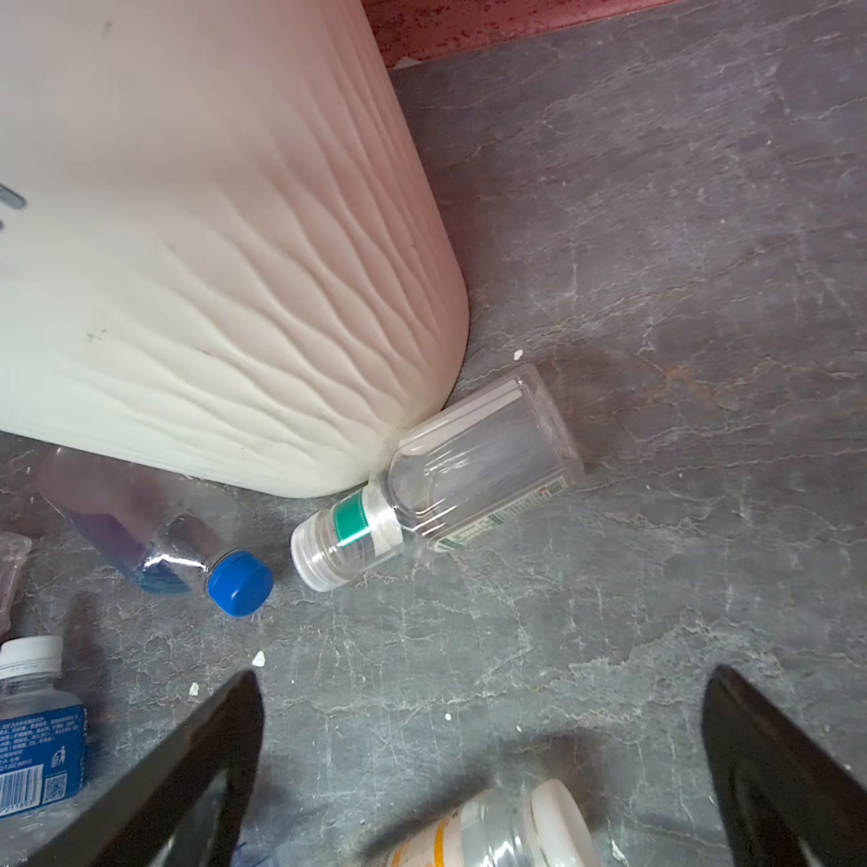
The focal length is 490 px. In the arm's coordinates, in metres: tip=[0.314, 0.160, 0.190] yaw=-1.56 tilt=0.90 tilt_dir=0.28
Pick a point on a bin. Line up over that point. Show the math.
Bin: pixel (128, 262)
Spot straight below the gripper: (580, 658)
Offset right in the picture ≈ -0.086 m
Offset up in the picture ≈ 0.098 m
Picture right, in the arm's axes = (cos(yaw), sin(yaw)) = (cos(-1.56), sin(-1.56)) = (0.011, -1.000)
Picture up, in the arm's axes = (-sin(yaw), cos(yaw)) = (1.000, 0.011)
Move = offset right × picture right + offset up × picture up = -0.086 × (0.011, -1.000) + 0.098 × (1.000, 0.011) = (0.097, 0.087) m
New position = tip + move = (0.314, 0.160) + (0.097, 0.087) = (0.411, 0.247) m
Length of the move = √(0.097² + 0.087²) = 0.130 m
Lined up already (within 0.02 m)? 0.130 ≥ 0.02, so no
